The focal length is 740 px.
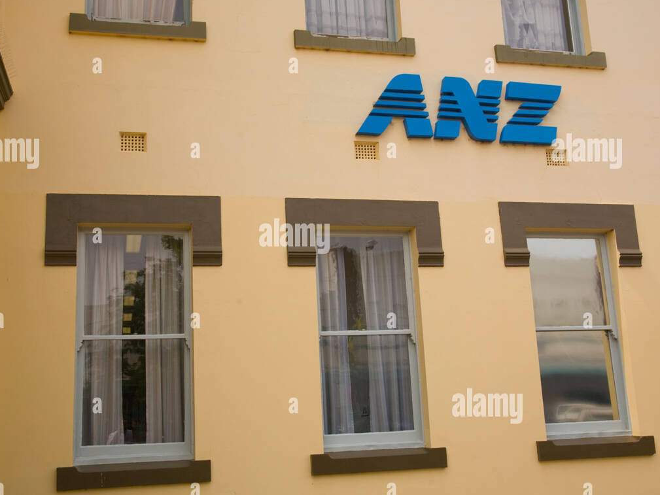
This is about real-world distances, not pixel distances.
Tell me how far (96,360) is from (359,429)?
6.94ft

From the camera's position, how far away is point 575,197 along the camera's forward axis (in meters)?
6.58

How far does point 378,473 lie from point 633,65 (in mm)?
4431

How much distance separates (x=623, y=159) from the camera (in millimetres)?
6756

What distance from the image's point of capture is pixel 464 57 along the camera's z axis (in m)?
6.64

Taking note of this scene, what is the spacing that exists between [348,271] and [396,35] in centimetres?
219

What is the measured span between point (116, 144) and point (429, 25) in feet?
9.67

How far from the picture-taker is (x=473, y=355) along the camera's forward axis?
5968mm

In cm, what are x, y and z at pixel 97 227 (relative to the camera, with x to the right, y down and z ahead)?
(-181, -15, 566)

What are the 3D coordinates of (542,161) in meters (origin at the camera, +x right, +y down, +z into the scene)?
(1.86, -0.75, 6.57)

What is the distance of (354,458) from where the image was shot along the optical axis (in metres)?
5.51

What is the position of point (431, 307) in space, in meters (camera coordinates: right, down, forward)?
(0.82, 0.48, 5.99)

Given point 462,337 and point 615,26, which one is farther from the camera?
point 615,26

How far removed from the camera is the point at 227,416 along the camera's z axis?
17.7ft

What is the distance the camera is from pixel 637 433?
616 centimetres

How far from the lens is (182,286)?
5.75 meters

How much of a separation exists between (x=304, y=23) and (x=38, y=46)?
7.20 ft

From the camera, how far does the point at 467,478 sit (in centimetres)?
571

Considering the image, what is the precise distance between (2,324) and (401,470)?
315 centimetres

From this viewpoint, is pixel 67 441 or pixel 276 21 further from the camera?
pixel 276 21
